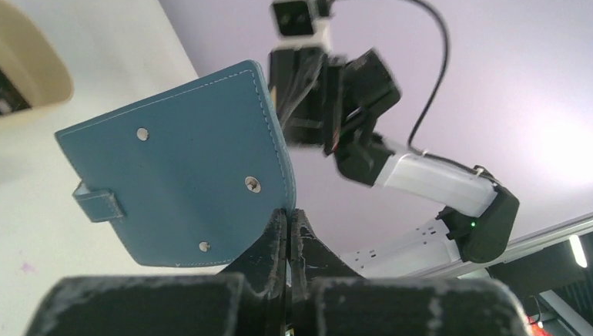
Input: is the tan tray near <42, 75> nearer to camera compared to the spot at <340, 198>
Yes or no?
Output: yes
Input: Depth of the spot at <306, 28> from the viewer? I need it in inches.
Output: 13.1 inches
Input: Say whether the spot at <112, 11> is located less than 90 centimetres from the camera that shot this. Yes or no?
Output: yes
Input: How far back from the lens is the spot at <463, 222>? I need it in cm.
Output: 49.1 centimetres
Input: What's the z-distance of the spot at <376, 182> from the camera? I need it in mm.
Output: 435 millimetres
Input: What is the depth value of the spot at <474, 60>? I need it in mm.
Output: 747 millimetres
